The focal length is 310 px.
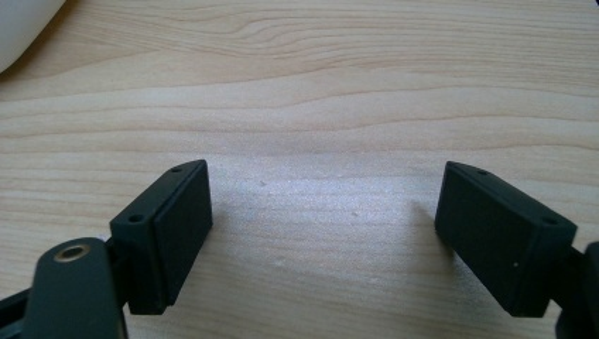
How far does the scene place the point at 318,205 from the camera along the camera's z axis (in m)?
0.105

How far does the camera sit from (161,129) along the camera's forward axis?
0.391ft

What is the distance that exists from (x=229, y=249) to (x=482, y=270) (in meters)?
0.071

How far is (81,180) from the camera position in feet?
0.356

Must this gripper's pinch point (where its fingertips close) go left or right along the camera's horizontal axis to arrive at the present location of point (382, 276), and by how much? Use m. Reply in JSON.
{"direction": "right", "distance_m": 0.017}

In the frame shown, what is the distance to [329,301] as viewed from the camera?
91 mm

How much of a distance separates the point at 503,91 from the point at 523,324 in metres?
0.093

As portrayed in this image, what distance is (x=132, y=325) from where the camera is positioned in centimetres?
7.9

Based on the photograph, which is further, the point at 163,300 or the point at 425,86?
the point at 425,86

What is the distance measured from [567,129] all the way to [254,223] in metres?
0.128

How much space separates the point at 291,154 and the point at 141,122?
0.200 ft

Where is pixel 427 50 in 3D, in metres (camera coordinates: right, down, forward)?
(0.060, -0.055, 0.142)

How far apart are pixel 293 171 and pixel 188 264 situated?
0.049 metres

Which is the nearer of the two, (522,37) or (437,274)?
(437,274)

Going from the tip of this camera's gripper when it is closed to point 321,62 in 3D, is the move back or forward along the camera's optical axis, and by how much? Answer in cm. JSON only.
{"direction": "forward", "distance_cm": 2.5}

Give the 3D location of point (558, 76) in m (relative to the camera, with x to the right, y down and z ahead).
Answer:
(0.115, -0.041, 0.135)

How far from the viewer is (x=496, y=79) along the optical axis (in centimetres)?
13.4

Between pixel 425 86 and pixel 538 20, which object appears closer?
pixel 425 86

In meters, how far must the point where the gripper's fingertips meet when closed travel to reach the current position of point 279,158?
0.019

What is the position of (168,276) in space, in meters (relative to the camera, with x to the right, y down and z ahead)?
(-0.028, 0.023, 0.065)

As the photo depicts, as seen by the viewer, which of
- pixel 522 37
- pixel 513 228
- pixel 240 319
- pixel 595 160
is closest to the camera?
pixel 513 228

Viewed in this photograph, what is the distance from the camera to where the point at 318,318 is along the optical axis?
0.089 m

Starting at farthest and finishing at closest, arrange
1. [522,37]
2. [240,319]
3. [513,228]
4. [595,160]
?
1. [522,37]
2. [595,160]
3. [240,319]
4. [513,228]

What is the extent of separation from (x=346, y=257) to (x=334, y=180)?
0.090 ft

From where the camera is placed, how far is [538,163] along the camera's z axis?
115 mm

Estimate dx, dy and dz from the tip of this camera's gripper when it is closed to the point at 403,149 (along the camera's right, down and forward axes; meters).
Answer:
(0.031, -0.014, 0.004)

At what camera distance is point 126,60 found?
13.6cm
